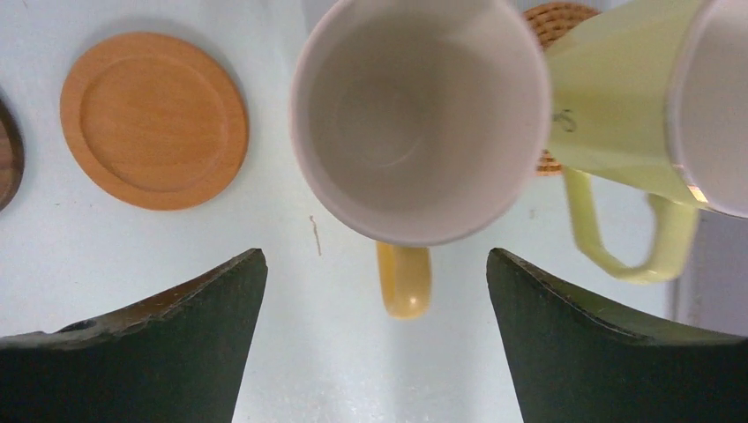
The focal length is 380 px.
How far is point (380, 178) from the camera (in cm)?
21.7
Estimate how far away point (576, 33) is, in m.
0.169
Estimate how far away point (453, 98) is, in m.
0.168
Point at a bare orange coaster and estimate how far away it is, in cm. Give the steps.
Location: (154, 114)
Edge pixels: (62, 121), (247, 121)
Size in pixels = 247 - 62 = 185 px
Real size ~ 9.0 cm
Distance from the camera = focal length * real size / size in pixels = 380 * 9.0 / 185 = 18.5 cm
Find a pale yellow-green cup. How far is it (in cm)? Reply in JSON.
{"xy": [647, 66], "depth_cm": 12.0}
